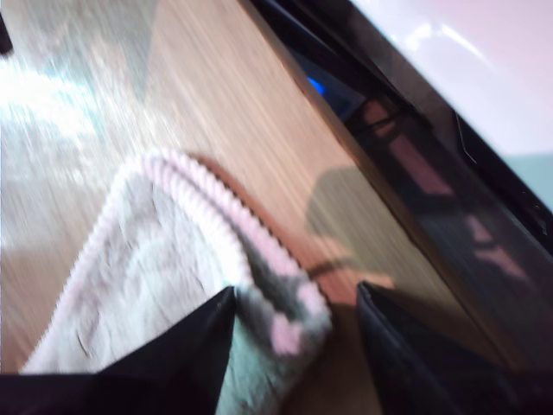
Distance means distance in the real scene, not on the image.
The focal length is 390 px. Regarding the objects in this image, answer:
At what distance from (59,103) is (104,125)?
5.7 cm

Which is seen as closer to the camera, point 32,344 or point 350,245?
point 350,245

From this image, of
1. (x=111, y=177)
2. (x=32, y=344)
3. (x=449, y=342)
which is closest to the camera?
(x=449, y=342)

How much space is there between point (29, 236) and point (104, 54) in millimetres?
142

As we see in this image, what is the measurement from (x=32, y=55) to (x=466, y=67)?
29.3 cm

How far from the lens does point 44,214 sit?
0.869ft

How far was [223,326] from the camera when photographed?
0.377 ft

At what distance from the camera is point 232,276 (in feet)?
0.483

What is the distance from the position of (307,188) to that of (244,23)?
0.078 m

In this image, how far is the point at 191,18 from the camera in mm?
186

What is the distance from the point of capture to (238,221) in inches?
6.28

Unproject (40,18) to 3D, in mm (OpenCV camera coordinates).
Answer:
(-170, -136, 274)

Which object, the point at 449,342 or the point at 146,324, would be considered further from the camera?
the point at 146,324

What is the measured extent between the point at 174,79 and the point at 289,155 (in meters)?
0.080

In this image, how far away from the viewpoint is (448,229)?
0.830 m

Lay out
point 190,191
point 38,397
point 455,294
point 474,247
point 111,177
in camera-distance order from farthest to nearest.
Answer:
1. point 474,247
2. point 111,177
3. point 190,191
4. point 455,294
5. point 38,397

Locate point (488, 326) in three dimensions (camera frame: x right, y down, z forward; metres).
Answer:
(0.060, 0.033, 0.114)

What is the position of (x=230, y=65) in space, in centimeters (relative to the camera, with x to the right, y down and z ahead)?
(-2.3, -6.4, 17.1)

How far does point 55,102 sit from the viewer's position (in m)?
0.259

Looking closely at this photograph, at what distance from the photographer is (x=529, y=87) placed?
10.5cm

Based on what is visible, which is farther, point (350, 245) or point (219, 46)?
point (219, 46)

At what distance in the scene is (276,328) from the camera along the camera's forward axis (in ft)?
0.429

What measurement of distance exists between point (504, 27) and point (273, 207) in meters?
0.095
